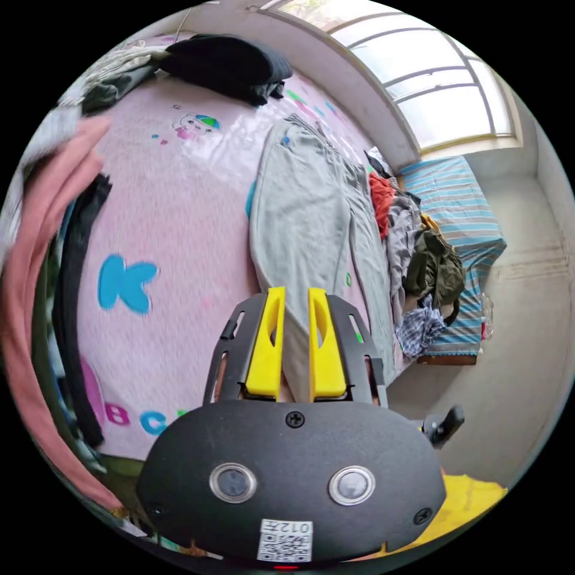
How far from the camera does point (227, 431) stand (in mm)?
42

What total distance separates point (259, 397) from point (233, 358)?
0.070 feet

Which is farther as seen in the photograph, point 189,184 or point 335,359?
point 189,184

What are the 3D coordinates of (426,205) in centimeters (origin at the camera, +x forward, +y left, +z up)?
(130.3, -145.4, 93.7)

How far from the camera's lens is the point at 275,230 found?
318 mm

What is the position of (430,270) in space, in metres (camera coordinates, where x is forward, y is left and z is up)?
(0.874, -0.920, 0.152)

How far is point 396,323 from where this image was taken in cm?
77.8

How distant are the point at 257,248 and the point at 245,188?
13.7 cm

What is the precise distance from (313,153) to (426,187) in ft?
6.03

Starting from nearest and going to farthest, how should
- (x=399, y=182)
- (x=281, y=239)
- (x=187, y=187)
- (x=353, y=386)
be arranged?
(x=353, y=386) → (x=187, y=187) → (x=281, y=239) → (x=399, y=182)

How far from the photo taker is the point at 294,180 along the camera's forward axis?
0.39 metres

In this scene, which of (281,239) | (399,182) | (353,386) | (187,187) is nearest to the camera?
(353,386)

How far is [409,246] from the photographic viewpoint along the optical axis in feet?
2.53

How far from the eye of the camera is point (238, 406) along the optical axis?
50 mm

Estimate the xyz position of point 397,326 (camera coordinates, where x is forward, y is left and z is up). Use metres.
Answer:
(0.806, -0.588, -0.177)

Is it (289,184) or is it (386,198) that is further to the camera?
(386,198)

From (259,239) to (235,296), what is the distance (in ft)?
0.36

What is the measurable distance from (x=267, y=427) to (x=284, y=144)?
594 mm

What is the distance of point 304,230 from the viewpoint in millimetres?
376

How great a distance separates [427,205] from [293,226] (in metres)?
1.90

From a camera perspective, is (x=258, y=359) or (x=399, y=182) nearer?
(x=258, y=359)

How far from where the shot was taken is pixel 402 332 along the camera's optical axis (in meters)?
0.88

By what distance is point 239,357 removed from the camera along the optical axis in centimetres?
7.3
